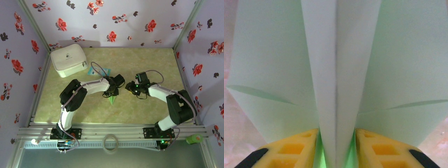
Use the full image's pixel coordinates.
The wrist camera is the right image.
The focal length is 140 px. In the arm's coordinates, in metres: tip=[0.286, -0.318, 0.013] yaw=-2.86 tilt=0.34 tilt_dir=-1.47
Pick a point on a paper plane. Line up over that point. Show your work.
Paper plane: at (336, 70)
Spot straight below the gripper: (337, 126)
Gap right in the picture ≈ -0.001 m
Gap up in the picture ≈ 0.039 m
Picture right, in the arm's axes = (cos(yaw), sin(yaw)) = (cos(-2.86), sin(-2.86)) = (-0.961, -0.278)
Picture up, in the arm's axes = (-sin(yaw), cos(yaw)) = (0.278, -0.961)
Move = gap right × picture right + gap up × picture up = -0.001 × (-0.961, -0.278) + 0.039 × (0.278, -0.961) = (0.012, -0.037) m
Goal = tip + move = (0.286, -0.318) + (0.012, -0.037) = (0.298, -0.355) m
Distance to move = √(0.012² + (-0.037)²) = 0.039 m
Already lined up (within 0.02 m)? 0.039 ≥ 0.02, so no
